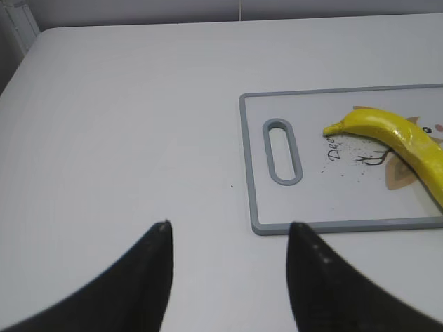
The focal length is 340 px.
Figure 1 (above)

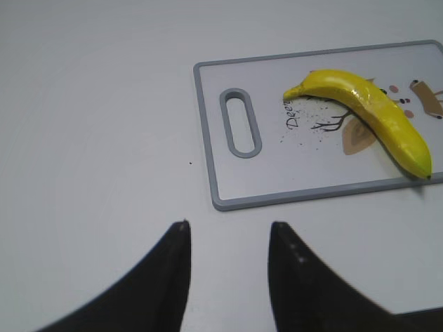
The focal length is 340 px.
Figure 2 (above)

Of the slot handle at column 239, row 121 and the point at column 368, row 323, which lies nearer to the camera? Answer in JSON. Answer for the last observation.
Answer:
{"result": "point at column 368, row 323"}
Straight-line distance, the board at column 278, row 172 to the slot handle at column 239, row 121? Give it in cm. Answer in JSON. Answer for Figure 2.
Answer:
{"result_cm": 8.8}
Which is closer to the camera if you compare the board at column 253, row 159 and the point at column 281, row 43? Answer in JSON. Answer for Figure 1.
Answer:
{"result": "board at column 253, row 159"}
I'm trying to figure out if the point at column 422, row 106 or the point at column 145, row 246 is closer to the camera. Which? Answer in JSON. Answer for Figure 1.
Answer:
{"result": "point at column 145, row 246"}
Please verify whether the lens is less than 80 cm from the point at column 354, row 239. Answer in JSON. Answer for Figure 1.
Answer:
{"result": true}
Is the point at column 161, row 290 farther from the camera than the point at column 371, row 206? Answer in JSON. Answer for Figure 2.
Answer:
{"result": false}
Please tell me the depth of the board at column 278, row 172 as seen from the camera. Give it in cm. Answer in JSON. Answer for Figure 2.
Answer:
{"result_cm": 38.0}
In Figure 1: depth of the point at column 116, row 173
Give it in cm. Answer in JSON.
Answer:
{"result_cm": 43.5}
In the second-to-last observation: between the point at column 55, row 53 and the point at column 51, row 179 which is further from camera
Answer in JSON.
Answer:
{"result": "point at column 55, row 53"}
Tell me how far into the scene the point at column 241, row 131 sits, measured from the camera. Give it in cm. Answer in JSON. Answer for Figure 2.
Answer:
{"result_cm": 41.6}
